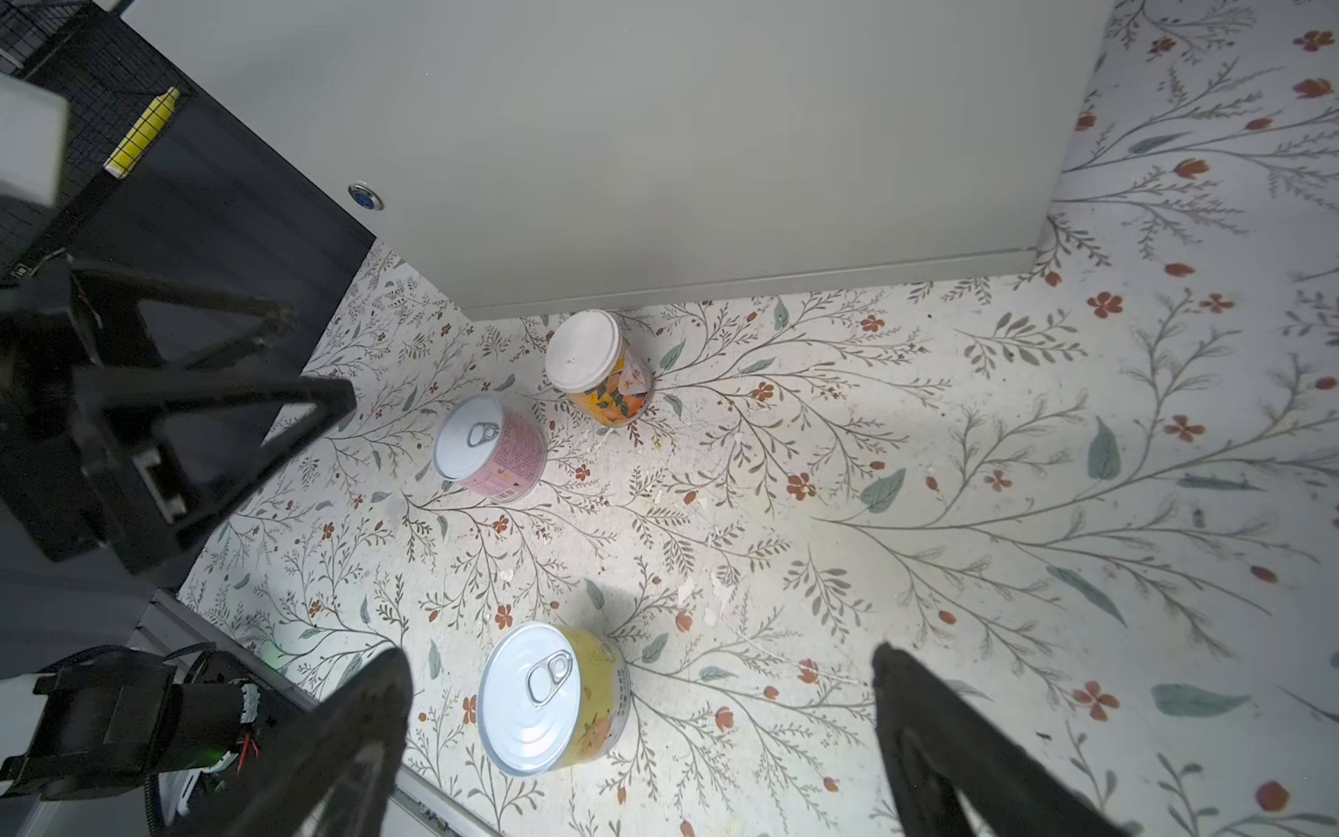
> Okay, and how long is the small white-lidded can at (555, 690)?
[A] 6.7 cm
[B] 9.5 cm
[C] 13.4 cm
B
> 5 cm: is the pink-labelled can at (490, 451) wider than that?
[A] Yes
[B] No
A
